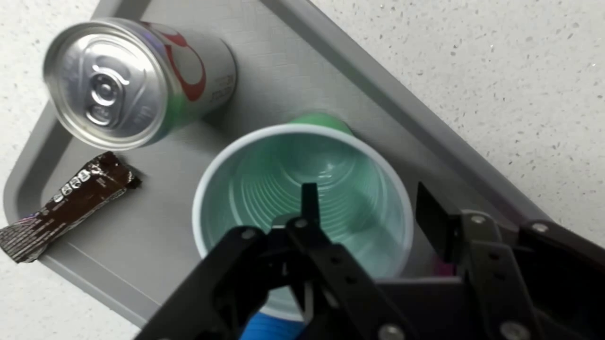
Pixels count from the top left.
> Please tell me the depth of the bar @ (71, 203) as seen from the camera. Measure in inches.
10.2 inches
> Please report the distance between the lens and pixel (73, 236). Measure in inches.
12.0 inches
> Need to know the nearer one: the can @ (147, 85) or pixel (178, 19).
the can @ (147, 85)
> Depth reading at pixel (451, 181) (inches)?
10.1 inches
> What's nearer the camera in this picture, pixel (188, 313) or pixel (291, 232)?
pixel (188, 313)
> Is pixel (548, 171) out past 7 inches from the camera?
yes
